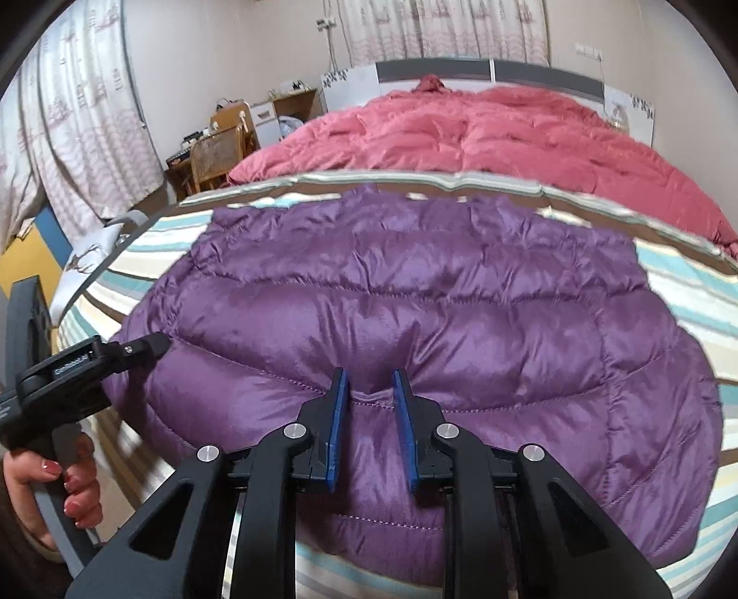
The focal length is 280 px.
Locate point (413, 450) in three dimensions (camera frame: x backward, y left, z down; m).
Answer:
(-0.073, -0.013, 0.041)

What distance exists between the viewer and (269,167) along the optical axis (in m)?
0.685

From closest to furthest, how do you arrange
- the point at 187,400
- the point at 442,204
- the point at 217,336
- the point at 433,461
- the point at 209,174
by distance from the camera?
the point at 433,461
the point at 187,400
the point at 217,336
the point at 442,204
the point at 209,174

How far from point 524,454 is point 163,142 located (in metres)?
2.279

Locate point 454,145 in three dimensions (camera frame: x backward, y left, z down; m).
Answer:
(-0.611, -0.218, -0.415)

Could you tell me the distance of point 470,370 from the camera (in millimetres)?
111

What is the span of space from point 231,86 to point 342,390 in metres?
2.688

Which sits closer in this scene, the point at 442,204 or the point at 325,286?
the point at 325,286

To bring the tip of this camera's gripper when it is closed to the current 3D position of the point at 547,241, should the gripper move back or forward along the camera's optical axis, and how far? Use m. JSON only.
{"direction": "forward", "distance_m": 0.033}

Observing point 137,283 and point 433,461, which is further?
point 137,283

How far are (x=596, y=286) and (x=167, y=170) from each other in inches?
86.57

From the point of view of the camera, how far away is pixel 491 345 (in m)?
0.113

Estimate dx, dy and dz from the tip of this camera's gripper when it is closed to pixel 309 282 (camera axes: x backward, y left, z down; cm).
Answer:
(-2.8, 3.4, -5.1)

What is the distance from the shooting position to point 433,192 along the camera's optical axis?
1.138ft

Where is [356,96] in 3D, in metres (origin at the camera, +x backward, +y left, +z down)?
(-1.883, 0.099, -1.770)

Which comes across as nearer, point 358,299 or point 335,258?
point 358,299

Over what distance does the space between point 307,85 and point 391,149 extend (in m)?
2.286

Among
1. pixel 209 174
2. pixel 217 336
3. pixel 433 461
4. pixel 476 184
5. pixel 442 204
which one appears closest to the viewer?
pixel 433 461

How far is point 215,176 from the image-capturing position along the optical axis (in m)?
1.293

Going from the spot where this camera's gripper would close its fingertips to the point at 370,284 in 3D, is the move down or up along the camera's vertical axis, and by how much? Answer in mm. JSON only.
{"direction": "up", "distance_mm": 49}

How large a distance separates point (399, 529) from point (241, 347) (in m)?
0.111

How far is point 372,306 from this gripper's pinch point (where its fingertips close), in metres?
0.038

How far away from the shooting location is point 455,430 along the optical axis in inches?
2.98

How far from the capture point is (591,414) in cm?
8.7

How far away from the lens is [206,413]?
11.3cm

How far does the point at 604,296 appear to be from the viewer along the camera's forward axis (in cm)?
12.4

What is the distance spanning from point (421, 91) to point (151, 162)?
1814 millimetres
